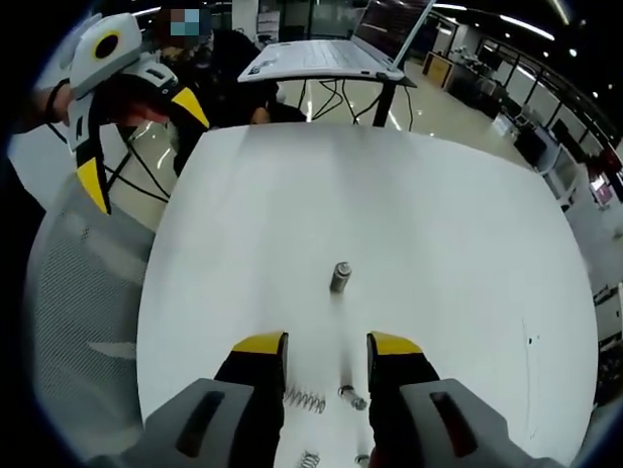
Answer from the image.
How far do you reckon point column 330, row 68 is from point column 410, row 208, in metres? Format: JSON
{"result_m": 0.255}
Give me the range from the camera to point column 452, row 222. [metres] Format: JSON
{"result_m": 0.286}
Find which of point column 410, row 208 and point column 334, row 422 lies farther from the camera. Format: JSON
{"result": "point column 410, row 208"}
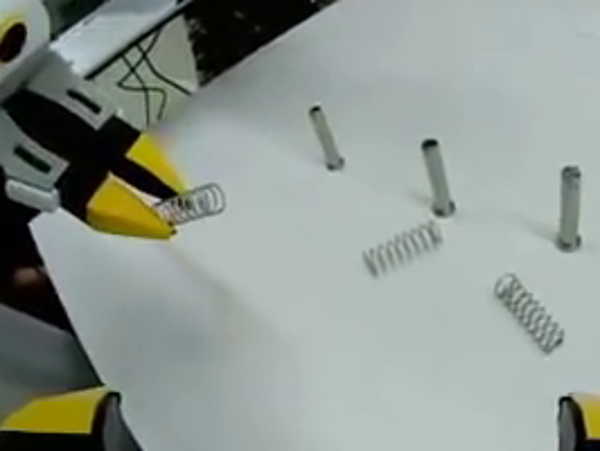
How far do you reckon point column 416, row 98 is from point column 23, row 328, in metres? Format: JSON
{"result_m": 0.414}
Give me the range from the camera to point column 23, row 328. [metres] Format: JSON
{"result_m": 0.337}
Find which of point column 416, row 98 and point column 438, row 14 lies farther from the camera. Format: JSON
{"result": "point column 438, row 14"}
